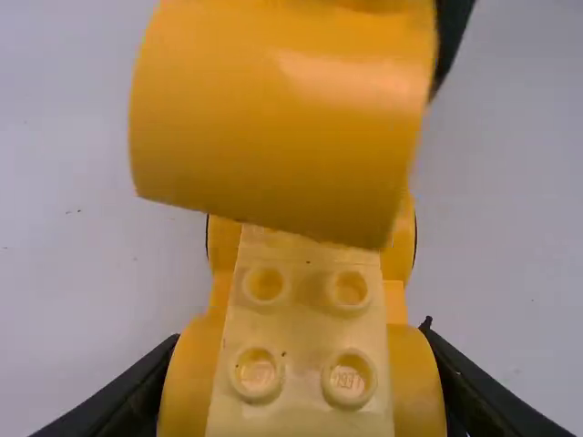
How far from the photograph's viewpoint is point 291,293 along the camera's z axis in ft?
0.225

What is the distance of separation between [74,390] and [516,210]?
161 mm

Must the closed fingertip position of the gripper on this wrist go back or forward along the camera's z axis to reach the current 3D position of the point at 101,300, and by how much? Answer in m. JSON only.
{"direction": "forward", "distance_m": 0.020}

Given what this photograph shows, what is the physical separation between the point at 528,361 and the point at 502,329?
0.011 metres

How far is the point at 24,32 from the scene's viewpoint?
0.211 metres

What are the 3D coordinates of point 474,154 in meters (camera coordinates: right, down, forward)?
(0.076, -0.030, 0.155)

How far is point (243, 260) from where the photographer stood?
7.3 cm

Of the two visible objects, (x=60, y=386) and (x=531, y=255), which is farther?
(x=531, y=255)

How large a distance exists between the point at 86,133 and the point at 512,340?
18.7cm

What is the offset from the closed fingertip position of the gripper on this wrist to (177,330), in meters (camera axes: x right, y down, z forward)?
(-0.038, -0.001, 0.014)

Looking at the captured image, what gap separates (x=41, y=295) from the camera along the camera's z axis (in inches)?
4.54

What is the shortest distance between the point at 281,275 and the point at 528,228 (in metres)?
0.109

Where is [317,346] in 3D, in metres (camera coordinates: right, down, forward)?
(0.003, 0.022, 0.063)

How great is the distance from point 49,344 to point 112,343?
1.9 cm

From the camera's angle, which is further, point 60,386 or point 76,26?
point 76,26

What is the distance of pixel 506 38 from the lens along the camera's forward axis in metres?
0.211

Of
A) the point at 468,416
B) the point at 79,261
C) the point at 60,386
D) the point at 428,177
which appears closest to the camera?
the point at 468,416

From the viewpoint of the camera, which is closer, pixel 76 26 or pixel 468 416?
pixel 468 416

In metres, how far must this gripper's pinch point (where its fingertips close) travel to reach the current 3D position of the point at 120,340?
0.056

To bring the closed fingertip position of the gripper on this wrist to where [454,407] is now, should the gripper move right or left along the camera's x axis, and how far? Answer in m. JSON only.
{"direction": "right", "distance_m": 0.029}

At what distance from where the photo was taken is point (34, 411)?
9.6 centimetres

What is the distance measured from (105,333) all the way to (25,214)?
2.50 inches

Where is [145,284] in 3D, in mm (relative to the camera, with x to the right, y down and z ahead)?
(-51, 21, 118)

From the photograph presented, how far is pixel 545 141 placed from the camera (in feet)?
0.524

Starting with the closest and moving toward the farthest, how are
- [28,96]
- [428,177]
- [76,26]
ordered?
[428,177]
[28,96]
[76,26]

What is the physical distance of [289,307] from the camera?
0.067 meters

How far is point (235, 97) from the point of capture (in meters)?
0.038
